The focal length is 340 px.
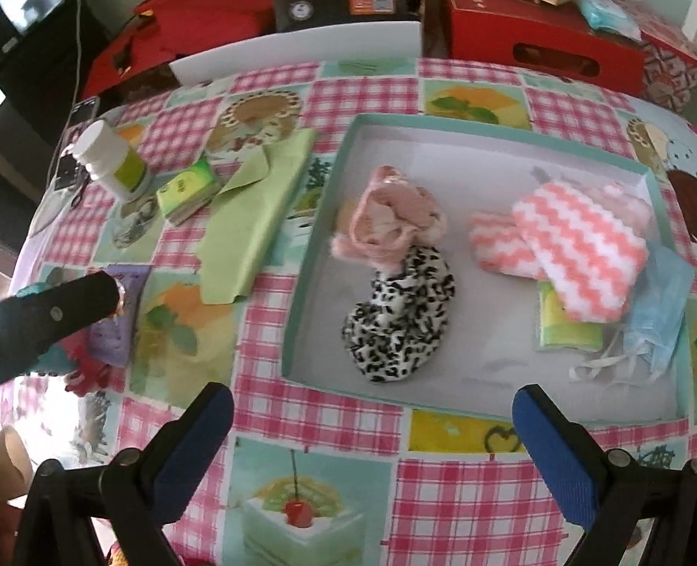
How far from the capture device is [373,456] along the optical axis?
19.6 centimetres

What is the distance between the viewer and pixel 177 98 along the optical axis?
0.397 m

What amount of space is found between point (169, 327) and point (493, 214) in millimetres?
278

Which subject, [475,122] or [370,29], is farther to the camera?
[370,29]

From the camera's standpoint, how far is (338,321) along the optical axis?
0.760 ft

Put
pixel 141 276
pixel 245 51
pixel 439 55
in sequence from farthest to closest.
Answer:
pixel 439 55
pixel 245 51
pixel 141 276

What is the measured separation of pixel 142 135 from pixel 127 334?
0.990 feet

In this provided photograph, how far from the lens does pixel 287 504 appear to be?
0.189 metres

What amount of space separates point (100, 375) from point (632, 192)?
0.537 metres

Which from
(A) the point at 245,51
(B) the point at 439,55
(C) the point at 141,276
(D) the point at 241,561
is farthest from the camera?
(B) the point at 439,55

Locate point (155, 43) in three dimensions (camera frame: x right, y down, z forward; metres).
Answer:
(-0.361, -0.435, 0.423)

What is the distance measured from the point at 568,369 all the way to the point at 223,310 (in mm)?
259

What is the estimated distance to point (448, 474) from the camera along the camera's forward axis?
0.598 ft

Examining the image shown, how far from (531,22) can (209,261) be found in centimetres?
51.0

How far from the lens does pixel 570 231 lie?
6.73 inches

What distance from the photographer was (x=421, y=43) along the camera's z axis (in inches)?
14.14

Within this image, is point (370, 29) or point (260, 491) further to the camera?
point (370, 29)

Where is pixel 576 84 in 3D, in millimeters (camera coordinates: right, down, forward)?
(283, -255, 298)

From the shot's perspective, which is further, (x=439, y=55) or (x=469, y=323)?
(x=439, y=55)

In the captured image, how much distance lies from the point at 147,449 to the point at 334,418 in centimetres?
15.5

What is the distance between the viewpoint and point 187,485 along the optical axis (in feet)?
0.234

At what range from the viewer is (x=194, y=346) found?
248 mm

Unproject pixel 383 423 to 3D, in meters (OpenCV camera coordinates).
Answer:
(0.022, 0.091, 0.204)
